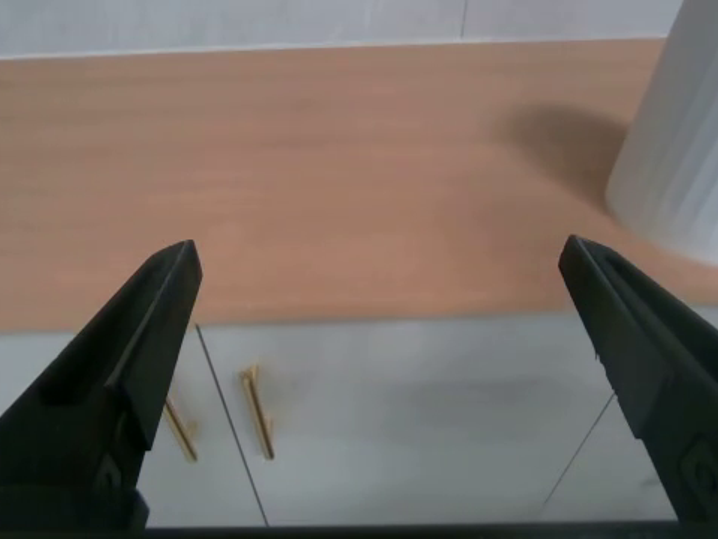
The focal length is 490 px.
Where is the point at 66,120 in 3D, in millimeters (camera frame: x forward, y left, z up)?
(611, 376, 191)

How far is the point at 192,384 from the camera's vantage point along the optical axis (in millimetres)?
435

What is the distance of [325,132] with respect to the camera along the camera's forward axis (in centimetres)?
58.6

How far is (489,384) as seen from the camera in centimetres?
47.8

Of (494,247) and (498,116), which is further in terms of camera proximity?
(498,116)

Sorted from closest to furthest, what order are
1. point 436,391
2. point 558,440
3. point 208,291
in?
1. point 208,291
2. point 436,391
3. point 558,440

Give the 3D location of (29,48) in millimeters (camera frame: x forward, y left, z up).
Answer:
(776, 540, 361)

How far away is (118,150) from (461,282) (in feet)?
1.375

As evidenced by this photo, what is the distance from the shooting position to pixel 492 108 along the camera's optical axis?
64.0 cm

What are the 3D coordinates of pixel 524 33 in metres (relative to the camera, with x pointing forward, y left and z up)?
(0.830, -0.279, 0.399)

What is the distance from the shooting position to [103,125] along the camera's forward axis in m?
0.600

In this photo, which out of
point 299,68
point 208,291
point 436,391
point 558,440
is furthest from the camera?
point 299,68

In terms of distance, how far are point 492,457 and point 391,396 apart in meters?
0.228

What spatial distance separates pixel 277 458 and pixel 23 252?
348 mm

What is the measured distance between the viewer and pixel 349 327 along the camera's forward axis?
38.3cm

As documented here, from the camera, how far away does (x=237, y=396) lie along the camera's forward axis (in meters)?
0.455

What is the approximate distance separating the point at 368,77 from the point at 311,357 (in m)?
0.474

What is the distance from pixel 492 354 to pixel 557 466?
328 millimetres

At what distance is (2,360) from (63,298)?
0.076 m

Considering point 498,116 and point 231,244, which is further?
point 498,116

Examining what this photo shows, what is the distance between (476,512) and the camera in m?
0.780

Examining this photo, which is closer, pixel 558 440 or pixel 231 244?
pixel 231 244

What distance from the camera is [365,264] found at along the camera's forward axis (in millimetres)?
411
